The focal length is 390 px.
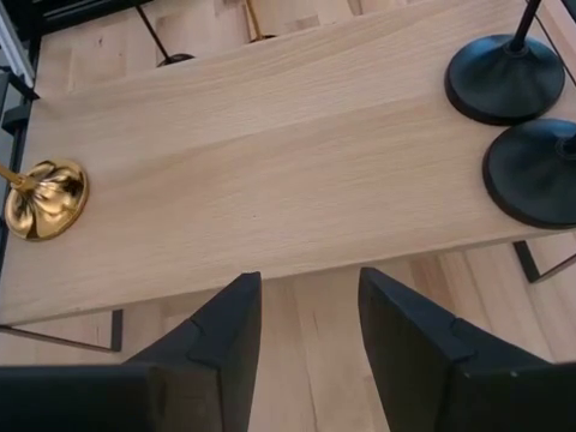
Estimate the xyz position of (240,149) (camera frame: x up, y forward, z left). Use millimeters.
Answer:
(48, 280, 35)

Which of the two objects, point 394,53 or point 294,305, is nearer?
point 394,53

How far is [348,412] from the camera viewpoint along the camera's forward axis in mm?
335

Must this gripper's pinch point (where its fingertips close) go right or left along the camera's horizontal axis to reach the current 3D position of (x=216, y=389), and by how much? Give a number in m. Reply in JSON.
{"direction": "left", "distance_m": 0.017}

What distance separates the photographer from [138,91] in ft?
1.05

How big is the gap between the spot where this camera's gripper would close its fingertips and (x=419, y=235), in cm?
14.2

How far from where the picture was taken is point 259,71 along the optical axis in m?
0.30

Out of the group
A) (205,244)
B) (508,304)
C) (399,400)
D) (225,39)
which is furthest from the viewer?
(225,39)

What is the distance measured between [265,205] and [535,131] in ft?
0.55

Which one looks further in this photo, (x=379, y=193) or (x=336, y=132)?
(x=336, y=132)

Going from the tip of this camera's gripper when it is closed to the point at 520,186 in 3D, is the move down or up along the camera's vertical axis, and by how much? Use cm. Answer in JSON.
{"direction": "up", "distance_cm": 3.6}

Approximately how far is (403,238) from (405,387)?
0.537 ft

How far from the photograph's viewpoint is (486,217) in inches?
9.03

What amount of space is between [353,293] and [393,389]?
294mm

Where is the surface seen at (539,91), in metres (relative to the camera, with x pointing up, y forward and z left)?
(0.076, 0.241, -0.154)

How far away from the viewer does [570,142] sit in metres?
0.22

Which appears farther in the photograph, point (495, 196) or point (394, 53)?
point (394, 53)

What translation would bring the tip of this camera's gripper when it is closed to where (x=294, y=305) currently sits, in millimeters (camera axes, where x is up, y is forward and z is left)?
(-68, 268, 1)

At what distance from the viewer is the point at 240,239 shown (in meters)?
0.25

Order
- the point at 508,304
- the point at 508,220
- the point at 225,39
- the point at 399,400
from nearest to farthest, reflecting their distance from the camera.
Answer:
the point at 399,400 < the point at 508,220 < the point at 508,304 < the point at 225,39

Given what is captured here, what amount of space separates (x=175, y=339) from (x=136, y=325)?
1.214 ft

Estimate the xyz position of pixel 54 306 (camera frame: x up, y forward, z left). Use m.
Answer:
(-0.061, 0.256, 0.158)

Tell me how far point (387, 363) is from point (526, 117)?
219 mm

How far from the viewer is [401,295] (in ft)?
0.28

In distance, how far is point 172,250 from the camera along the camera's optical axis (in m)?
0.26

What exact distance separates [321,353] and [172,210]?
0.627 feet

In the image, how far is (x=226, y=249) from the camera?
252 mm
